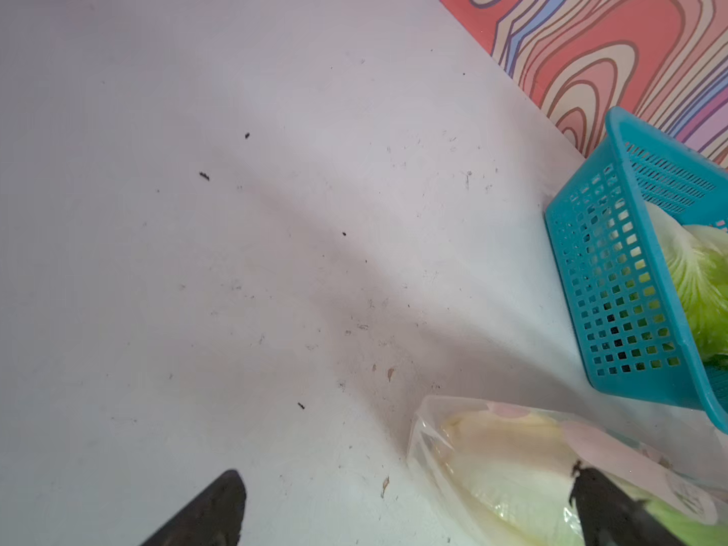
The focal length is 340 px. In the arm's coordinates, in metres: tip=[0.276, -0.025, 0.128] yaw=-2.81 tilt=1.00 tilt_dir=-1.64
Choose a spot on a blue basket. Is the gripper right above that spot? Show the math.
Blue basket: at (603, 273)
Where the gripper would land: (300, 475)
Gap right in the image ≈ 0.239 m
Gap up in the image ≈ 0.151 m
Image right, in the arm's axes = (cos(yaw), sin(yaw)) = (cos(-2.81), sin(-2.81)) = (-0.946, -0.326)
Image up, in the arm's axes = (-sin(yaw), cos(yaw)) = (0.326, -0.946)
Move = gap right * image right + gap up * image up = 0.239 * (-0.946, -0.326) + 0.151 * (0.326, -0.946) = (-0.177, -0.221) m
New position = tip + move = (0.276, -0.025) + (-0.177, -0.221) = (0.099, -0.246) m
Length of the move = sqrt((-0.177)^2 + (-0.221)^2) = 0.283 m
Lined up (within 0.02 m)? 0.283 >= 0.02, so no
